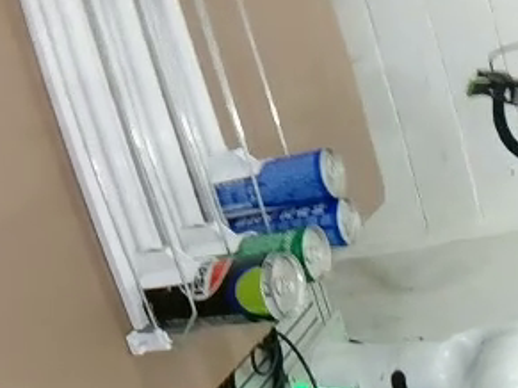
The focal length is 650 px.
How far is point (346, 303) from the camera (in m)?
2.272
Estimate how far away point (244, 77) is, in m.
0.777
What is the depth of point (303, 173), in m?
0.614
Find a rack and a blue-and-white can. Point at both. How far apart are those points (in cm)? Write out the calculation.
Rack: at (120, 68), depth: about 56.7 cm
Blue-and-white can: at (305, 177), depth: about 61.3 cm
Gap in the image plane: about 19.7 cm
Depth gap = 61.3 - 56.7 = 4.6 cm
Straight-line distance = sqrt(gap in the image plane^2 + depth gap^2) = sqrt(19.7^2 + 4.6^2) = 20.2 cm
